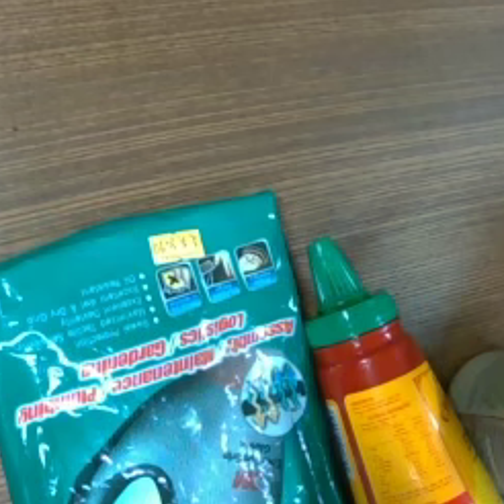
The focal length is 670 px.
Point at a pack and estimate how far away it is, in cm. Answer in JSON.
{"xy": [134, 332], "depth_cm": 26.2}
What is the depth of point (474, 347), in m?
0.33
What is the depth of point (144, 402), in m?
0.26
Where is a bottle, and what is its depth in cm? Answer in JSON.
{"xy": [421, 480], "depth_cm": 25.4}
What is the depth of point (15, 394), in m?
0.25
